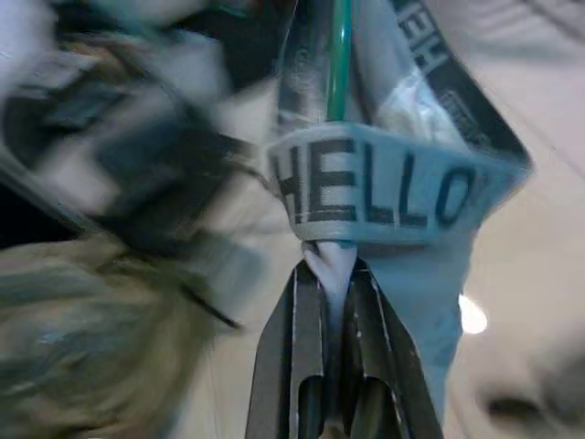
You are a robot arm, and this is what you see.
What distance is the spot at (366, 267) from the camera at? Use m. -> approx. 0.09 m
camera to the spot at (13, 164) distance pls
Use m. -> approx. 0.83 m
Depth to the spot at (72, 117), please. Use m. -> approx. 0.88 m
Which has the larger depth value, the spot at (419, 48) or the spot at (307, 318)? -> the spot at (419, 48)
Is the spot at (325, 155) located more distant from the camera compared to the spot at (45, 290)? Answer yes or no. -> no
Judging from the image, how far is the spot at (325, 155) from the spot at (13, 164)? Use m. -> approx. 0.98 m
